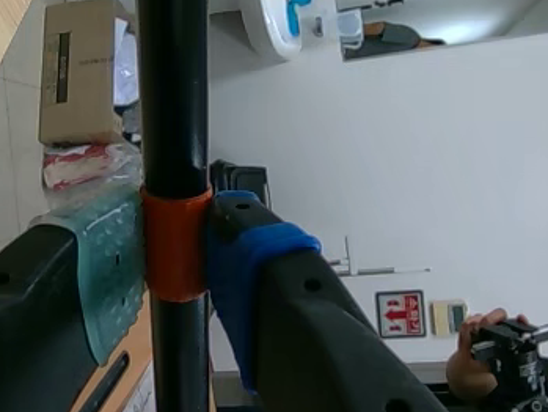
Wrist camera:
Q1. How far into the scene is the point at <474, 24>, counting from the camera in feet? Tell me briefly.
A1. Depth: 7.1 feet.

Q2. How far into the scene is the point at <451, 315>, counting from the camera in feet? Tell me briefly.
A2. Depth: 7.2 feet.

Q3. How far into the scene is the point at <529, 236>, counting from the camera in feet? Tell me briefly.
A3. Depth: 7.0 feet.

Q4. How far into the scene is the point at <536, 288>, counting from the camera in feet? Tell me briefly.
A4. Depth: 7.0 feet.

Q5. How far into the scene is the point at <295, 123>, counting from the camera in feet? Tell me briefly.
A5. Depth: 7.5 feet.

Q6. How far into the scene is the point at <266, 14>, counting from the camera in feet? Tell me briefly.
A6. Depth: 6.5 feet.

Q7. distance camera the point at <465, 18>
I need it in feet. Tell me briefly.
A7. 7.1 feet from the camera.

